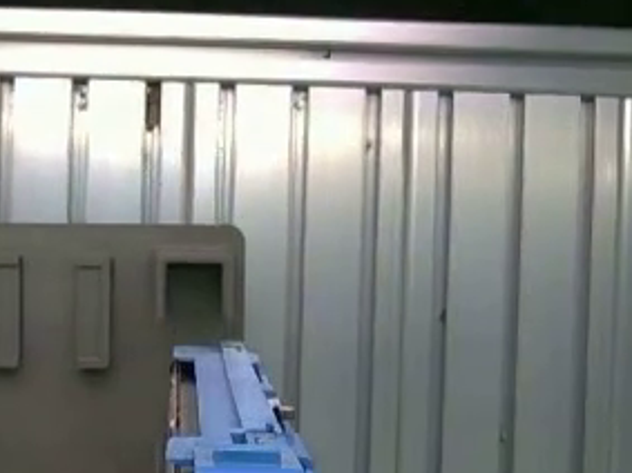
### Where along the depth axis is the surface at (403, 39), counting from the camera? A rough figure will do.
50 centimetres

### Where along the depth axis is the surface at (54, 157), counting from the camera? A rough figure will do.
47 centimetres

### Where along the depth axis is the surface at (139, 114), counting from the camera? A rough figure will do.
47 centimetres

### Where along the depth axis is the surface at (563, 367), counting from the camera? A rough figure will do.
52 centimetres

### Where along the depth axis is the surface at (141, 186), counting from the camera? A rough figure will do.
47 centimetres

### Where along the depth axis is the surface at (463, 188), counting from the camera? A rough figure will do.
51 centimetres

